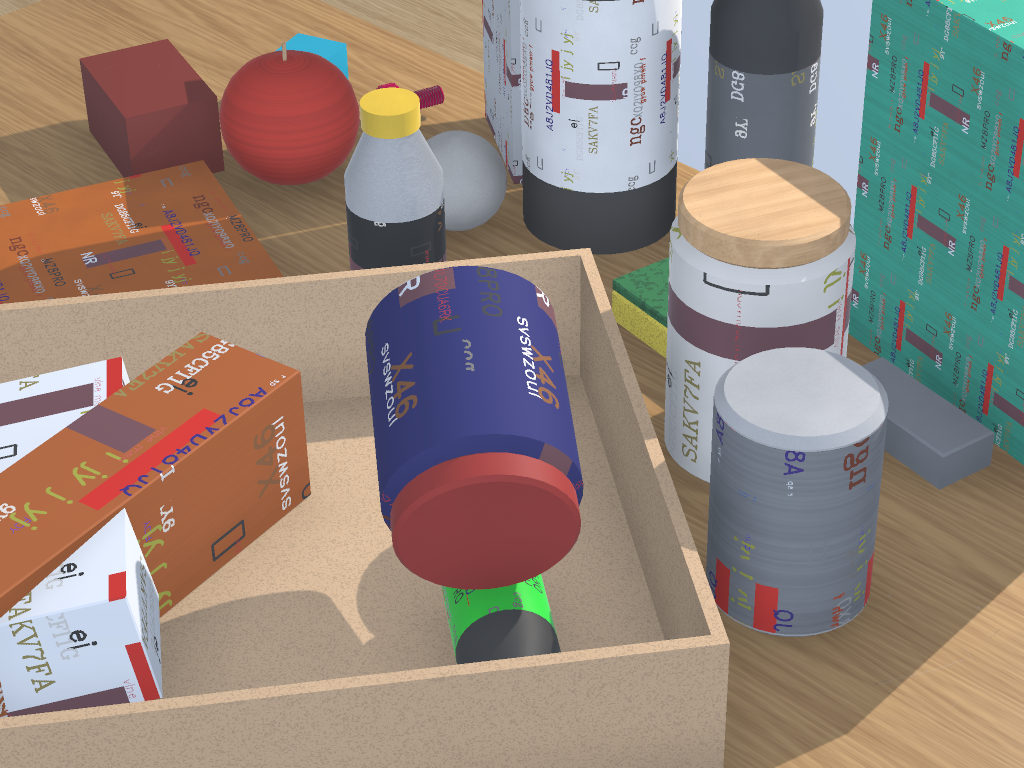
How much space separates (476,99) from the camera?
140.3 centimetres

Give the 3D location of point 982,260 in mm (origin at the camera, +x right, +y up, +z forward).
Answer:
(224, 59, 1058)

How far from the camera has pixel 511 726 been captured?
87.4cm

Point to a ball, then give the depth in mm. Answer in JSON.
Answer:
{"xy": [469, 178], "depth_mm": 1234}

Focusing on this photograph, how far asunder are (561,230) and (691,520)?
0.830 ft

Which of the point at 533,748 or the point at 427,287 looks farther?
the point at 427,287

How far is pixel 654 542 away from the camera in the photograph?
3.206 ft

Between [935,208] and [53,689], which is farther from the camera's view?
[935,208]

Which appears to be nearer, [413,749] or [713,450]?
[413,749]

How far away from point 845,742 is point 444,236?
361 millimetres

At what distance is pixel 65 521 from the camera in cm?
93.4

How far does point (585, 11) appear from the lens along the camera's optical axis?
1.163m

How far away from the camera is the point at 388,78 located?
142.8cm

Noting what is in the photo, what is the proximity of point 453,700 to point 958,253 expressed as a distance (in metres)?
0.369

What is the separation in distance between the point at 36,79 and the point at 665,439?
0.562m

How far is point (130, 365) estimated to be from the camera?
1101 mm

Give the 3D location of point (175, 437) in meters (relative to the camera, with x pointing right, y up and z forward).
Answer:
(-0.149, -0.024, 0.982)

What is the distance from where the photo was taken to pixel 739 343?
1012 millimetres
